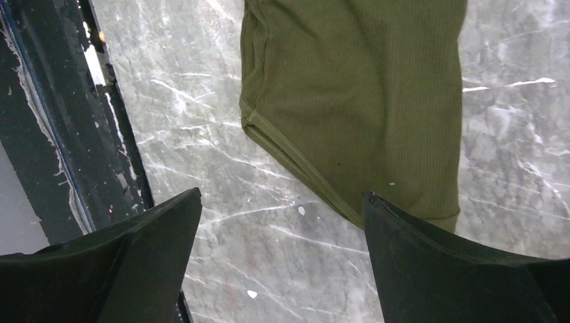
my fingertips and the green cloth located at (351,97): how far apart (cm)?

Around 9.3 centimeters

